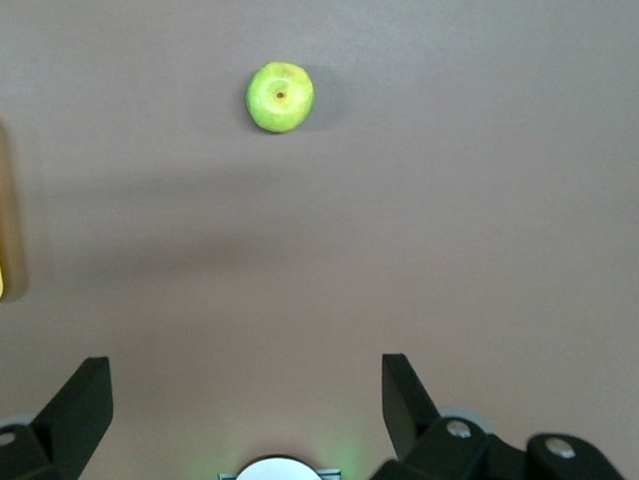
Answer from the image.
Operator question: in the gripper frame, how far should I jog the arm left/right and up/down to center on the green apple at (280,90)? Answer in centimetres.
Shift 1.8 centimetres right and 13.6 centimetres up.

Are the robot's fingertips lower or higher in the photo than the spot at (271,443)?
In the photo, the robot's fingertips appear higher than the spot at (271,443).

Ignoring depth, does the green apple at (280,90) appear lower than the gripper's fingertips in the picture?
No.

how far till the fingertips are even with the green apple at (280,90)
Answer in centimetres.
Approx. 37.0 centimetres.

